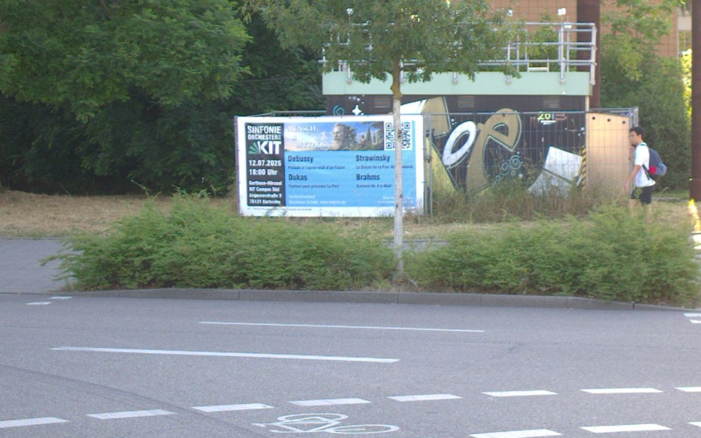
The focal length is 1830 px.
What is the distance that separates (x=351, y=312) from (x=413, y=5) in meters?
3.72

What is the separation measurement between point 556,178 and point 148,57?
314 inches

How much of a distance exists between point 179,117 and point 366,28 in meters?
18.8

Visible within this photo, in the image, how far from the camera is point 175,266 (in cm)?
2268

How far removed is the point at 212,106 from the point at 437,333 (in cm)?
2349

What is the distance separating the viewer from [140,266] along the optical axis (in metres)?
22.9

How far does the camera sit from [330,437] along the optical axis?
10852 millimetres

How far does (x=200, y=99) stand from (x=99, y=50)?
656 cm

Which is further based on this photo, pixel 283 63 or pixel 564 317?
pixel 283 63

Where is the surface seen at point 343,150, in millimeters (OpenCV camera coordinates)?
(-117, -1192, 31911)

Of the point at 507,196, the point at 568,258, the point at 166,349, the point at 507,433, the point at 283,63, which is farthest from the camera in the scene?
the point at 283,63

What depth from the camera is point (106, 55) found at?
1328 inches

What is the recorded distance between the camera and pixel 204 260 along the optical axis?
73.7 feet

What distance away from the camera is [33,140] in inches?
1789

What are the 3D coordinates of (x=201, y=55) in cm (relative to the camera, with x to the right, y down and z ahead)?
(-278, -302, 3427)

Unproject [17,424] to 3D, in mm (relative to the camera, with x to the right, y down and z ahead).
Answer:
(-2008, 1236, 11183)

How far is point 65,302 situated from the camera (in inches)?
852

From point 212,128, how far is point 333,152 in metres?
8.32

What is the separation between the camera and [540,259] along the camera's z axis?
2137 centimetres

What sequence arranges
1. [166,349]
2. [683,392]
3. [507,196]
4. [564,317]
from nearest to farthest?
1. [683,392]
2. [166,349]
3. [564,317]
4. [507,196]

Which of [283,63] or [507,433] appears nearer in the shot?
[507,433]

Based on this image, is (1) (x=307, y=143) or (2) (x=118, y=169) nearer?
(1) (x=307, y=143)

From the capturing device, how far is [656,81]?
1724 inches
